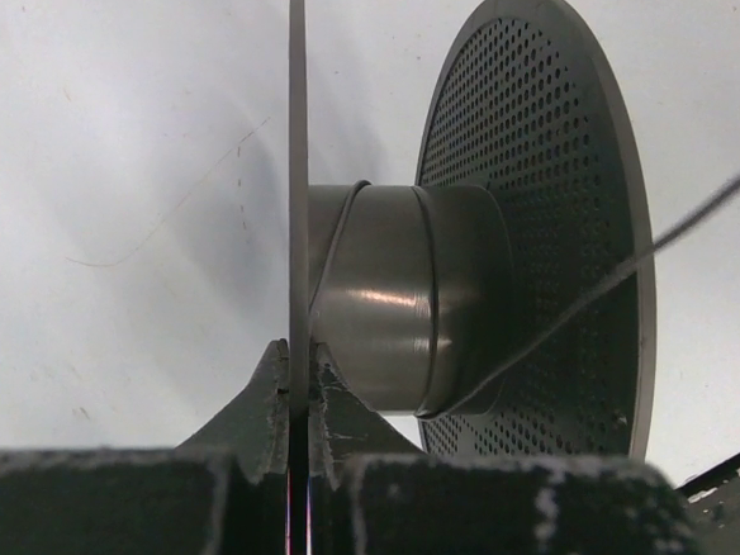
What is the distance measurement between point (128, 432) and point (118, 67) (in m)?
0.241

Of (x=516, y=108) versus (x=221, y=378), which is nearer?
(x=516, y=108)

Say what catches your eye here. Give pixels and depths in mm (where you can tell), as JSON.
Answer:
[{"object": "wire", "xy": [655, 245]}, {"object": "spool", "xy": [408, 295], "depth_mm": 159}]

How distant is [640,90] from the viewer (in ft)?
1.014

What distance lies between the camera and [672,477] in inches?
12.51

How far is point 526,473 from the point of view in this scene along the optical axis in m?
0.034

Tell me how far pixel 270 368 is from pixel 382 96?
0.243 meters

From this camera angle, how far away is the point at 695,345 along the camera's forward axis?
12.32 inches

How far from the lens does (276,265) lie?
0.333 meters

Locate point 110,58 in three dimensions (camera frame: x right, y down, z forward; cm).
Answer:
(-16.8, -14.2, 33.7)

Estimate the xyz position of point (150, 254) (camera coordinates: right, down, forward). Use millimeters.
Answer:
(-143, -15, 341)

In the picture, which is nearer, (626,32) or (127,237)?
(626,32)

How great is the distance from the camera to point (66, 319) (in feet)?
1.148

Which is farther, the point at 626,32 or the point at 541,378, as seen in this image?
the point at 626,32

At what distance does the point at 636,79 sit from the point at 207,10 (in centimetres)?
25.1

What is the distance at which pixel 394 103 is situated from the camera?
32.1cm

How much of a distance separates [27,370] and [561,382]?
363mm

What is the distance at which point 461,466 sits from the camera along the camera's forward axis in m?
0.034
